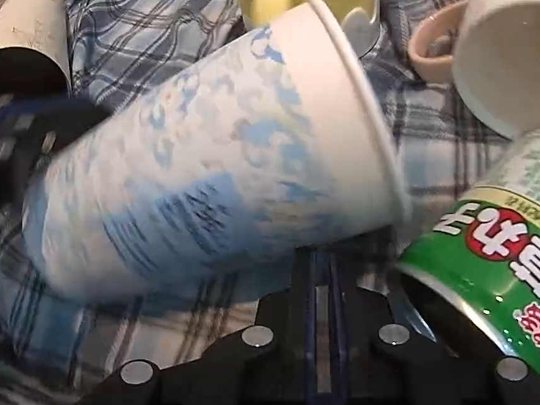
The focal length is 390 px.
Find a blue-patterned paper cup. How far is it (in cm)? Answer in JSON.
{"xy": [262, 152], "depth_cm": 9.9}
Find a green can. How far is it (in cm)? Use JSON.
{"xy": [530, 257], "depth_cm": 8.3}
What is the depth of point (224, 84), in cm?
10.4
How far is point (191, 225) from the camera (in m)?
0.105
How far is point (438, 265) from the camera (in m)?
0.091
